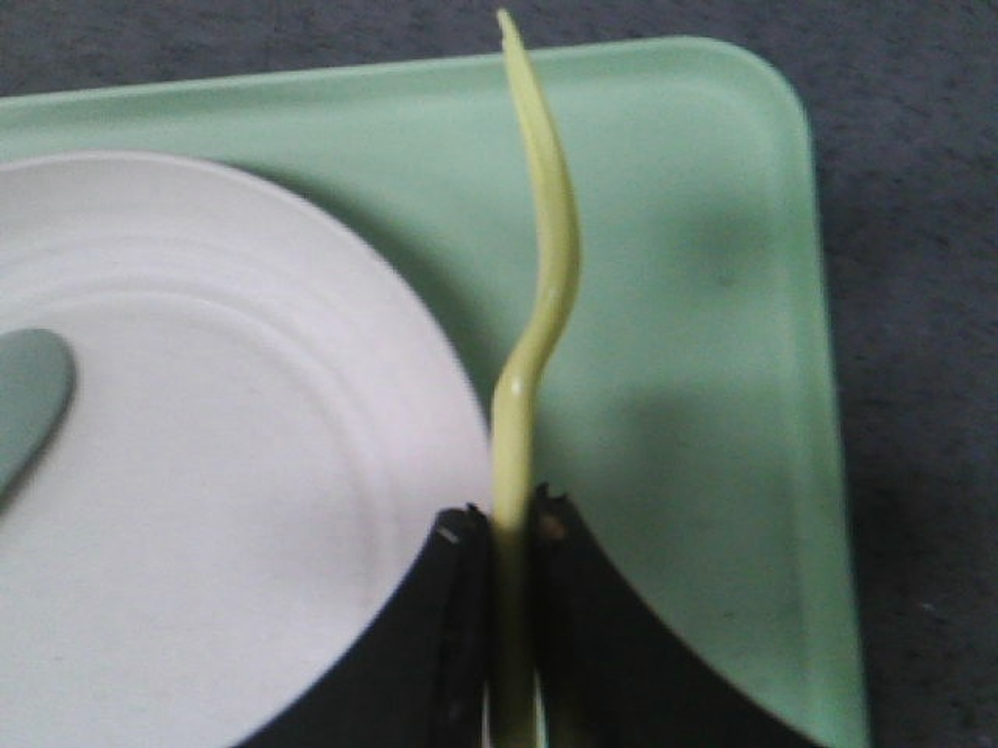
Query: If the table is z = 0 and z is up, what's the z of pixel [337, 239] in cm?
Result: 3.1 cm
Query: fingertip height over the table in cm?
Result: 8.5 cm
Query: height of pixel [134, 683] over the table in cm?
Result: 0.0 cm
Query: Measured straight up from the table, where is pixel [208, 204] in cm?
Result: 2.2 cm
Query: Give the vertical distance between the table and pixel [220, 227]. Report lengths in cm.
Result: 1.7 cm
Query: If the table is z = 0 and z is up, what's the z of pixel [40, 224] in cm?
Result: 1.6 cm
